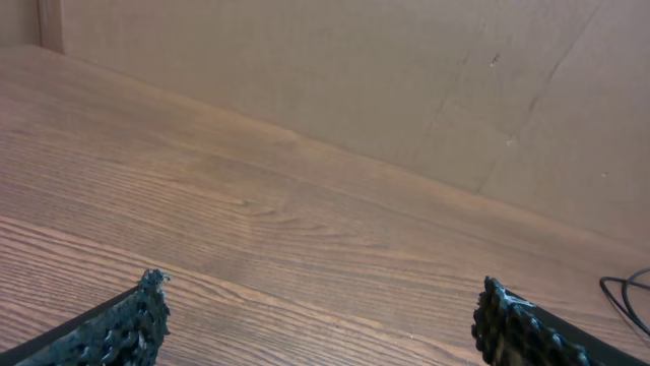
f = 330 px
Is the surface at x=180, y=181 more in the foreground than the surface at x=260, y=44? Return a boolean.
True
At what distance from the camera does the surface at x=336, y=81 appear? Use mm. Roughly is fine.
About 573 mm.
How far back from the lens is the surface at x=313, y=192? Use mm. Roughly is fine.
About 461 mm.
What's the distance between the surface at x=260, y=44 and the surface at x=16, y=40? Use mm. Roughly is fine.
About 421 mm.
